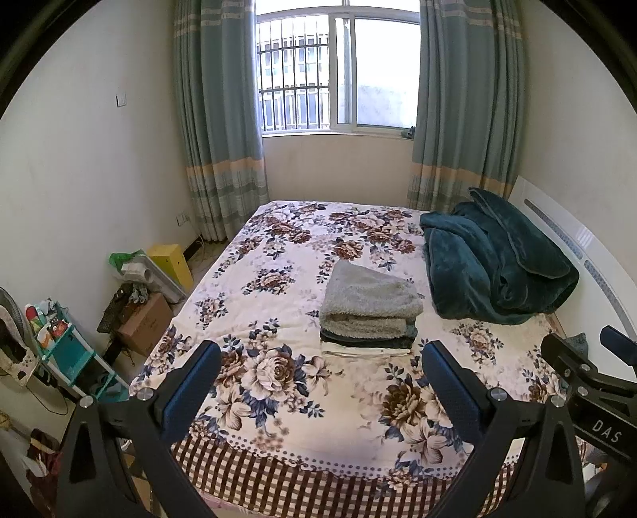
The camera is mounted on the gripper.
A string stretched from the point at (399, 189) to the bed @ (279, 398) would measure 1.61 metres.
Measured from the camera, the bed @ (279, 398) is 0.62 metres away.
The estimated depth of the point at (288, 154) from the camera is 1.63 metres.
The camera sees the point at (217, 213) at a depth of 1.85 metres.
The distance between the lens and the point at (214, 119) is 1.35 metres.
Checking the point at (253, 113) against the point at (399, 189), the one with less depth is the point at (253, 113).
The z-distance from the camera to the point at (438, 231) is 1.14 metres.
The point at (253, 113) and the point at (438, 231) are 1.43 metres apart.
